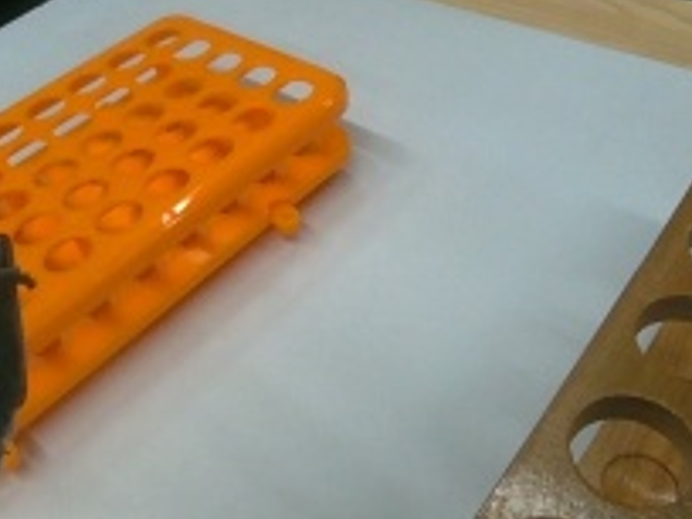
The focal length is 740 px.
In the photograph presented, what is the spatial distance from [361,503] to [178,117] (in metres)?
0.168

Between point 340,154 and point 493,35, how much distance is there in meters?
0.137

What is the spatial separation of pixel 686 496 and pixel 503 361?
125 mm

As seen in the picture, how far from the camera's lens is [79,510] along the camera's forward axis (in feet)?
0.784

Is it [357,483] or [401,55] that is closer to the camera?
[357,483]

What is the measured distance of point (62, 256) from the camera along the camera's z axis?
257mm

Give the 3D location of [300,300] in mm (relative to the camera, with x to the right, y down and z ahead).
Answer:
(-18, 16, 288)

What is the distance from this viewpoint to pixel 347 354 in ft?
0.881

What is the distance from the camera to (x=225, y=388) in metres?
0.264

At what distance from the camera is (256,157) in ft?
0.911

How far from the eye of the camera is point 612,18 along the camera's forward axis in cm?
43.1

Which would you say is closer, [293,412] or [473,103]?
[293,412]

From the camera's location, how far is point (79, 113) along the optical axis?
1.021 ft

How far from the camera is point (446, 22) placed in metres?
0.412

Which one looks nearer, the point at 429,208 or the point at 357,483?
the point at 357,483

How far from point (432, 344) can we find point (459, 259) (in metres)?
0.042

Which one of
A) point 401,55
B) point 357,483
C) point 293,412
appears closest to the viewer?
point 357,483

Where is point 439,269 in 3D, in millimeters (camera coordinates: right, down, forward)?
(36, 4, 289)

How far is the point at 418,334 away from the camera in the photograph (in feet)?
0.886

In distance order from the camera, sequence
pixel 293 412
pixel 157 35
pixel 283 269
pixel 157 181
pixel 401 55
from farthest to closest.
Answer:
1. pixel 401 55
2. pixel 157 35
3. pixel 283 269
4. pixel 157 181
5. pixel 293 412

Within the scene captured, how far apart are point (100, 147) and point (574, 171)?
0.200 meters

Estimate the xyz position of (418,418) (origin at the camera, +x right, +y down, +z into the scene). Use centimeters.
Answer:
(2.3, 5.2, 24.7)

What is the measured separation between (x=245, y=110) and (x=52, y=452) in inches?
5.84
